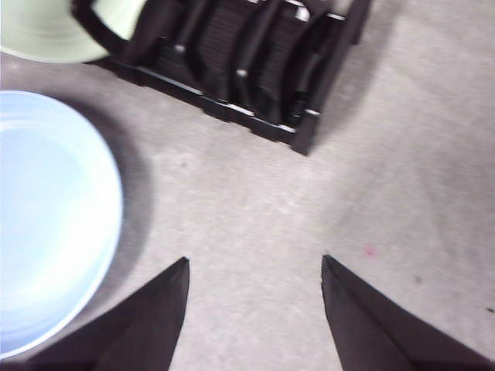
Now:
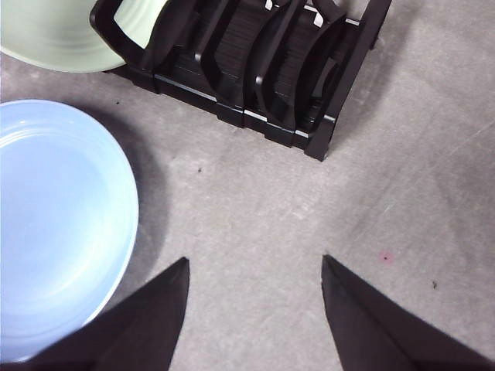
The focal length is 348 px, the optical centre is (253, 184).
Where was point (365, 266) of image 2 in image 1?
[349, 260]
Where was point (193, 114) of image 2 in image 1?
[177, 108]
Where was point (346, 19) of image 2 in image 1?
[330, 14]
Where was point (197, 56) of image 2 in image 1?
[180, 48]
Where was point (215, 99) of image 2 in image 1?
[199, 92]
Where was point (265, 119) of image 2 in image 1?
[250, 113]
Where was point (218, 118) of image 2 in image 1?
[203, 112]
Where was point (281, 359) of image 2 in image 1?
[266, 354]
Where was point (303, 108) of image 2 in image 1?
[288, 103]
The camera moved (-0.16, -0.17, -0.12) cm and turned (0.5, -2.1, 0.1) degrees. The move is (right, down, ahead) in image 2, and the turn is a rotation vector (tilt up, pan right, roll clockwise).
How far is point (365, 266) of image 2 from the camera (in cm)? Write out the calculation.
Match in image 1: (349, 260)
Lens distortion: small
With the camera's turn undone = (349, 260) rotated by (-0.5, 2.1, -0.1) degrees = (363, 264)
Disparity in x = 363 - 365 = -2 px, too small to triangulate
Estimated depth ≈ 25.8 cm
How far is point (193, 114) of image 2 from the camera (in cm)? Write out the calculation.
Match in image 1: (177, 108)
Lens distortion: small
With the camera's turn undone = (177, 108) rotated by (-0.5, 2.1, -0.1) degrees = (190, 112)
Disparity in x = 190 - 193 = -3 px, too small to triangulate
Estimated depth ≈ 29.7 cm
